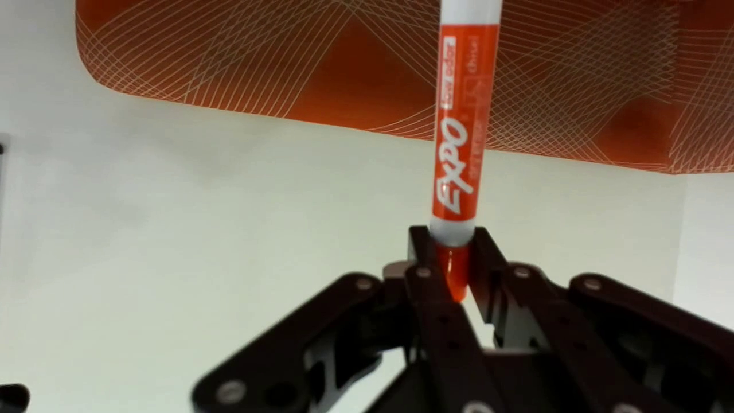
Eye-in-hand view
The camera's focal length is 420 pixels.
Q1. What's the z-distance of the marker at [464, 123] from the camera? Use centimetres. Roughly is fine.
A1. 13 cm

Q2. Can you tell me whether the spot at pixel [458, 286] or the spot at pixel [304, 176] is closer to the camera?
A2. the spot at pixel [458, 286]

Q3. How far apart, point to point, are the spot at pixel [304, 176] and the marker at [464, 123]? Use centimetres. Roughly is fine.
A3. 83 cm

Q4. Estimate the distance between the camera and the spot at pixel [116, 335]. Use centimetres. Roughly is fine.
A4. 94 cm

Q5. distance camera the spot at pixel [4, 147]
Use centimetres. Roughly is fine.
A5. 85 cm

